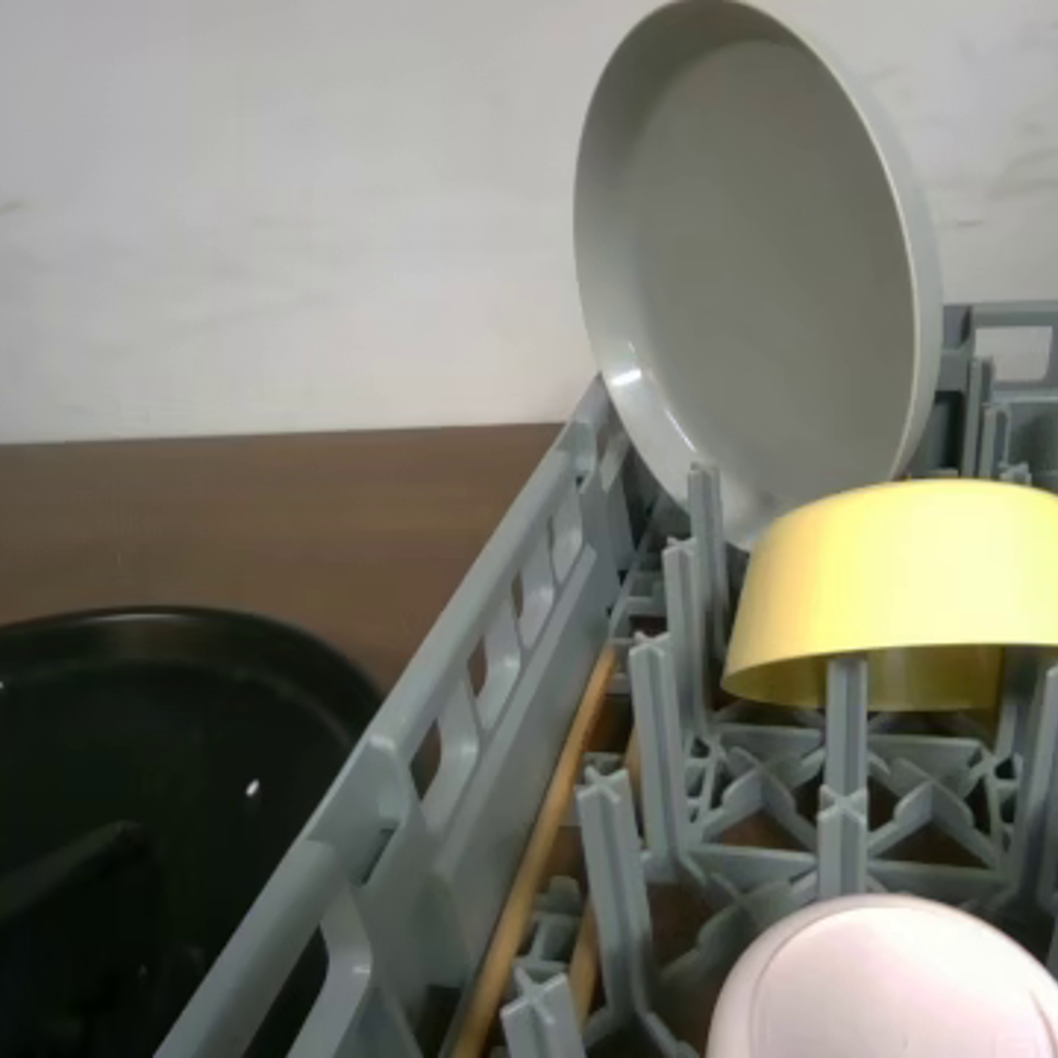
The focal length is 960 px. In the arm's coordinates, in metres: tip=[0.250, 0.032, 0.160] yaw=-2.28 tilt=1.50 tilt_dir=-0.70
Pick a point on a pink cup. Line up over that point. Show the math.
Pink cup: pixel (900, 985)
Going straight down, the gripper lands: below the image
Error right in the image ≈ 0.036 m
Error up in the image ≈ 0.027 m
Image right, in the arm's axes = (cos(yaw), sin(yaw)) = (cos(-2.28), sin(-2.28)) = (-0.651, -0.759)
Image up, in the arm's axes = (-sin(yaw), cos(yaw)) = (0.759, -0.651)
Move = error right × image right + error up × image up = 0.036 × (-0.651, -0.759) + 0.027 × (0.759, -0.651) = (-0.003, -0.045) m
Target = tip + move = (0.250, 0.032) + (-0.003, -0.045) = (0.247, -0.013) m
Length of the move = √((-0.003)² + (-0.045)²) = 0.045 m
Lined up before the move (within 0.02 m)? 0.045 ≥ 0.02, so no
